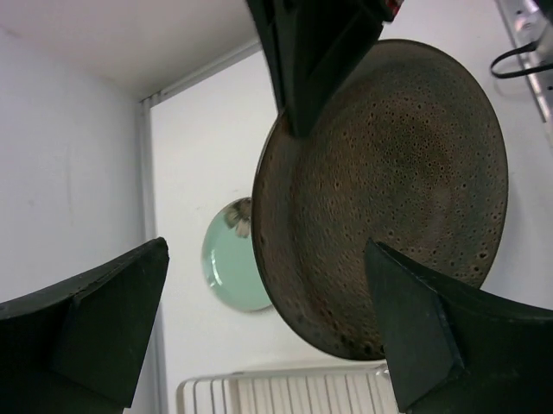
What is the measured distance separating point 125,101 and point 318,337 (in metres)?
0.838

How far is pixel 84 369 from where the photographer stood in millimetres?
87

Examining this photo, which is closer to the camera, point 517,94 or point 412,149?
point 412,149

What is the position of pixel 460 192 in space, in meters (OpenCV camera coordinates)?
(0.155, -0.013, 0.287)

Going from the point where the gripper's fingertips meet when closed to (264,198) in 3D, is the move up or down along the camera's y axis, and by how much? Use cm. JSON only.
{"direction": "up", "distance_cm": 2.4}

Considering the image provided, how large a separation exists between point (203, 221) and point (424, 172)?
482mm

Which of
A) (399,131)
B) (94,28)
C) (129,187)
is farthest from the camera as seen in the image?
(129,187)

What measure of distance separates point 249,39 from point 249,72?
0.132 meters

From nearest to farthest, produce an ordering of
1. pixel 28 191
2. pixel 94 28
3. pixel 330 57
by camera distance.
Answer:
pixel 330 57, pixel 28 191, pixel 94 28

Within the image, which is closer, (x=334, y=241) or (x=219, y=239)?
(x=334, y=241)

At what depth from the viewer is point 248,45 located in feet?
2.377

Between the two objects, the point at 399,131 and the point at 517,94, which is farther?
the point at 517,94

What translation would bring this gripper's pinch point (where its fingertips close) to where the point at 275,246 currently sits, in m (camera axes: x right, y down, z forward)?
(0.004, 0.006, 0.063)

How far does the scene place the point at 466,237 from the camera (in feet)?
0.918

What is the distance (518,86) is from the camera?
1.487ft

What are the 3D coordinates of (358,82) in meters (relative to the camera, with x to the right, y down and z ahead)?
(0.057, -0.092, 0.246)

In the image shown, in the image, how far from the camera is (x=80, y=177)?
2.275 ft

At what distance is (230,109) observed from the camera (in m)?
0.693

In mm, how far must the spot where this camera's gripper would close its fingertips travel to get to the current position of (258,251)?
56

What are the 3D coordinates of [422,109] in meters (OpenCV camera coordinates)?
(0.116, -0.081, 0.275)

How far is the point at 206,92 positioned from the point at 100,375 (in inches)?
28.10

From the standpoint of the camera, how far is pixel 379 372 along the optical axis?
0.457 metres

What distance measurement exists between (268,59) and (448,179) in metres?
0.187

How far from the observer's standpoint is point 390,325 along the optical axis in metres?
0.116

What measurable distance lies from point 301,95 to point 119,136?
73.4 cm

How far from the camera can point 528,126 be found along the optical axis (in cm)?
44.1

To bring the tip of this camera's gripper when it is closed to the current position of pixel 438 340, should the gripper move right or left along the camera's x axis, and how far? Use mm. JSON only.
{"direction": "right", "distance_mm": 45}
